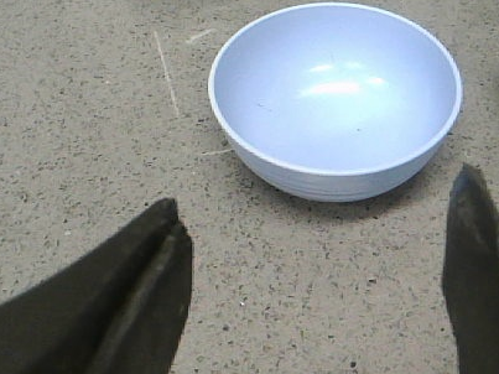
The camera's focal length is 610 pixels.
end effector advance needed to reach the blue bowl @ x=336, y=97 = 25.8 cm.
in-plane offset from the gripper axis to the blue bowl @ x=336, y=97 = 0.8 cm to the right; 5.1 cm down.
